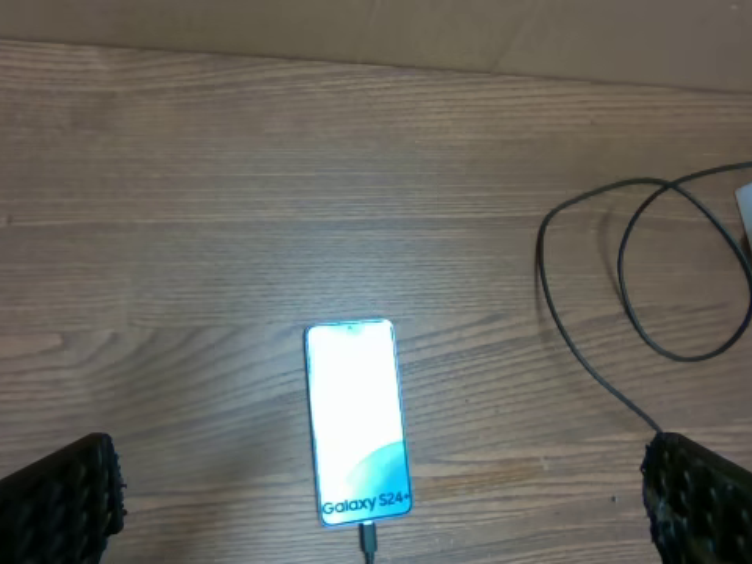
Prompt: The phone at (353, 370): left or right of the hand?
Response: left

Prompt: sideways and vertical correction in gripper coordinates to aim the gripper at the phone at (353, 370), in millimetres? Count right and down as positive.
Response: -11, 178

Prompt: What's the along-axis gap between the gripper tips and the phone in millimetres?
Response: 276

